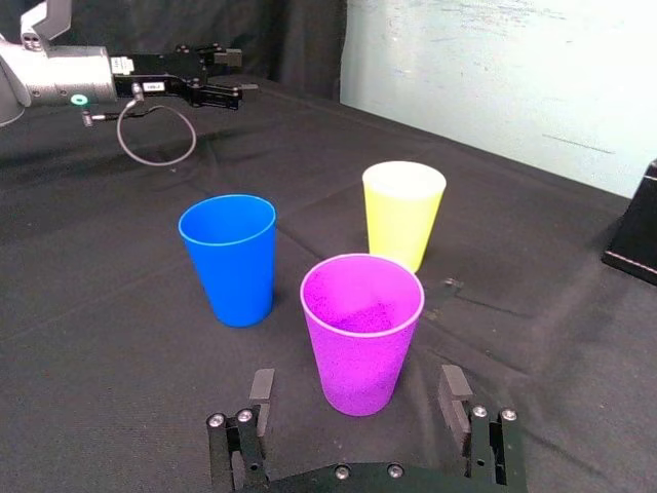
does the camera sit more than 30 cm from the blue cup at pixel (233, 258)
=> no
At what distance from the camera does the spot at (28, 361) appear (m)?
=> about 0.274 m
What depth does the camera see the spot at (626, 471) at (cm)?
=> about 21.5 cm
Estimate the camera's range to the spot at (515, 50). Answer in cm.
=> about 73.2 cm
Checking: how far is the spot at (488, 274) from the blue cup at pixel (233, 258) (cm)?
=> about 21.9 cm
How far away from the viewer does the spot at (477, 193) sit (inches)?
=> about 18.3 in
